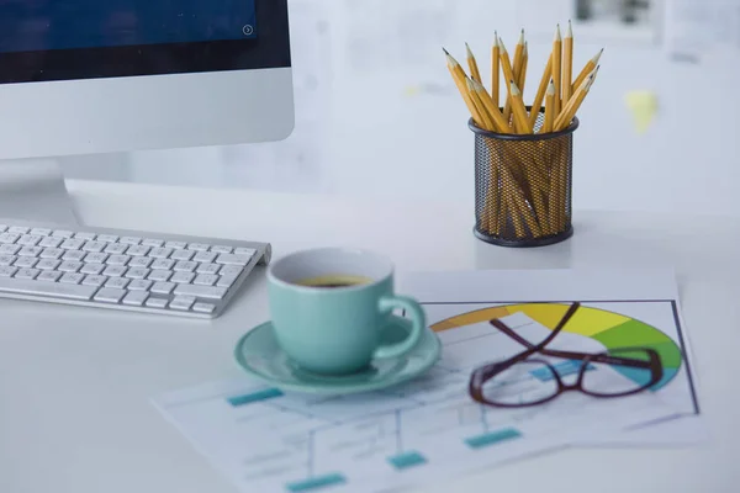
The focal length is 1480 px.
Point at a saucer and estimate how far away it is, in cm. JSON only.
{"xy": [301, 380], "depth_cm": 100.6}
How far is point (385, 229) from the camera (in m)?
1.358
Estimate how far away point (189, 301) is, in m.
1.154
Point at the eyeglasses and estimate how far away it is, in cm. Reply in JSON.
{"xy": [555, 374], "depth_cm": 102.3}
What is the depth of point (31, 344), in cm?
111.9
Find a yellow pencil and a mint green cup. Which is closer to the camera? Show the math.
Yellow pencil: pixel (514, 72), depth ≈ 129.9 cm
Mint green cup: pixel (338, 309), depth ≈ 98.5 cm
Compare the depths: 98.5 < 129.9
Closer to the camera: mint green cup
